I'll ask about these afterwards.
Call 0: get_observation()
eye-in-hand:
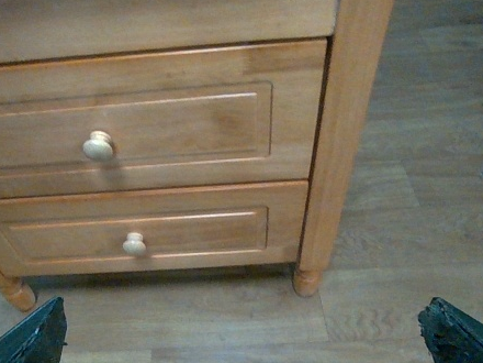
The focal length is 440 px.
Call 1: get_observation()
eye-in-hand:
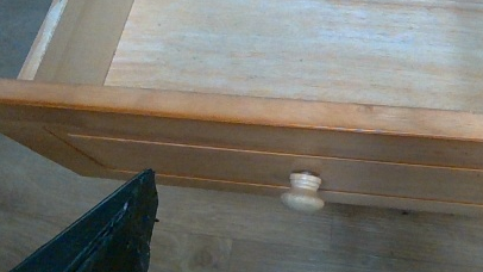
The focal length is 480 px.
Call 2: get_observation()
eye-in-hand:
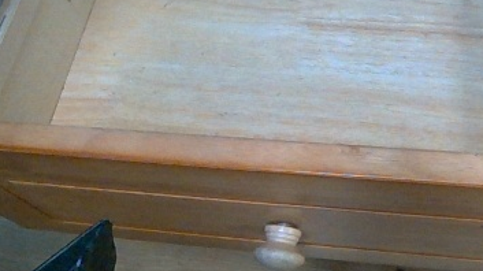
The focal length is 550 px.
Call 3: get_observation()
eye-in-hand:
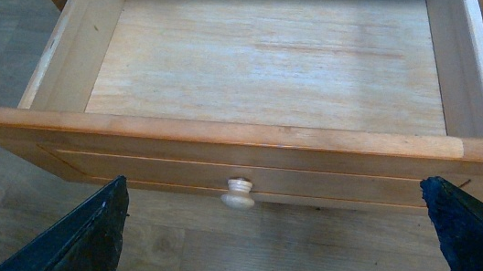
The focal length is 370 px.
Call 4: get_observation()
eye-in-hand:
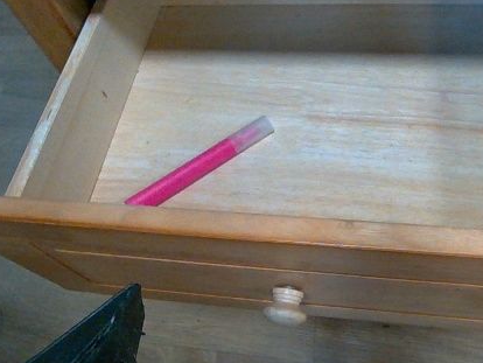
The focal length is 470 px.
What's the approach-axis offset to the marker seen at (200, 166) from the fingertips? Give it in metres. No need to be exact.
That'd be 0.23m.
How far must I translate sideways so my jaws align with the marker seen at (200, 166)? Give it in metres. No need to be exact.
About 0.07m to the left.
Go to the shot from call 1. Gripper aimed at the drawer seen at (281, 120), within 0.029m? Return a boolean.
False
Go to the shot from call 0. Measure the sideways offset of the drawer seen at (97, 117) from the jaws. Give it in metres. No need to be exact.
Looks like 0.09m to the left.
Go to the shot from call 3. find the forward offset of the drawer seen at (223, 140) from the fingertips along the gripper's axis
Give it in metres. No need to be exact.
Roughly 0.10m.
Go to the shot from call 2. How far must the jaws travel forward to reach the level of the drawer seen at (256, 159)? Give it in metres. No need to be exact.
0.10m ahead.
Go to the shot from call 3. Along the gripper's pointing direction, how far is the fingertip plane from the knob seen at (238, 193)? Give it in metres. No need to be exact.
Looks like 0.11m.
